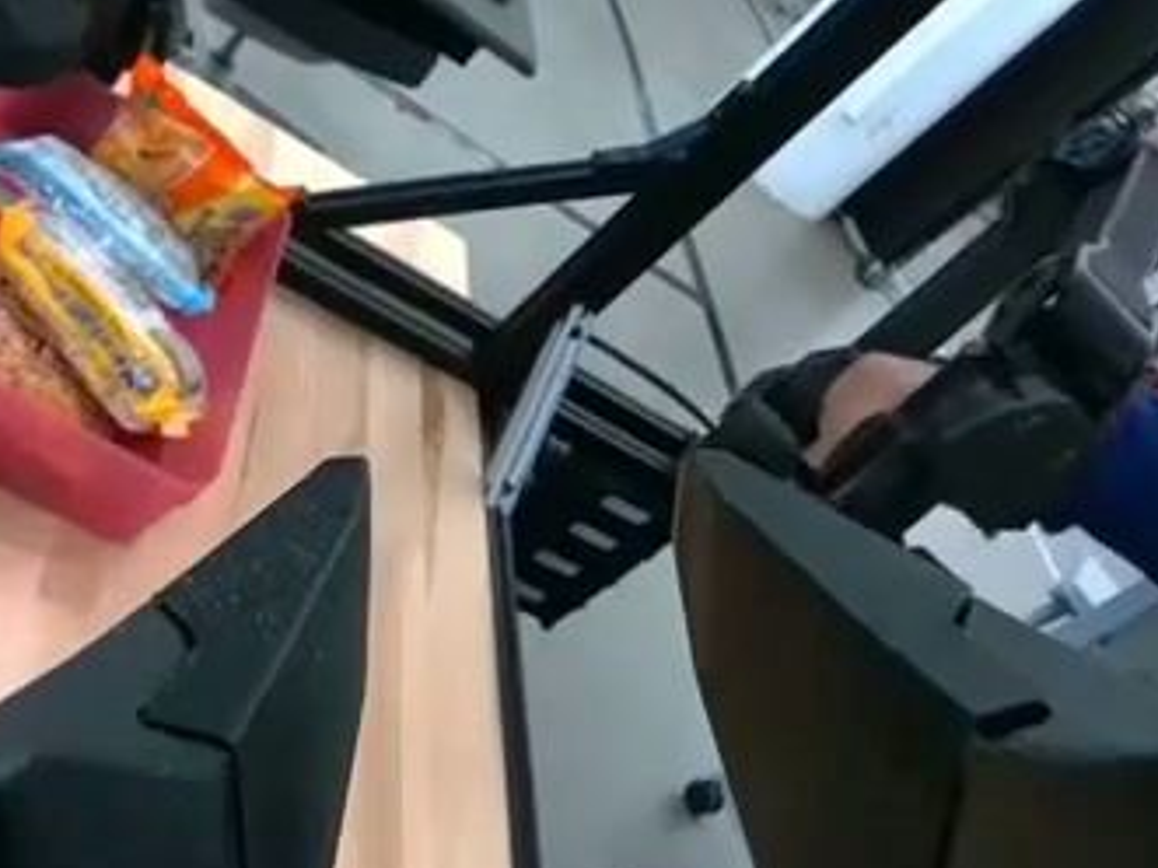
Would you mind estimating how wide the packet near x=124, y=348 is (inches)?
The packet near x=124, y=348 is roughly 1.9 inches across.
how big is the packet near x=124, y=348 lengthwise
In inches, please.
A ruler laid along the packet near x=124, y=348 would read about 5.4 inches.
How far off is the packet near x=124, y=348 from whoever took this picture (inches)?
The depth at the packet near x=124, y=348 is 21.0 inches.
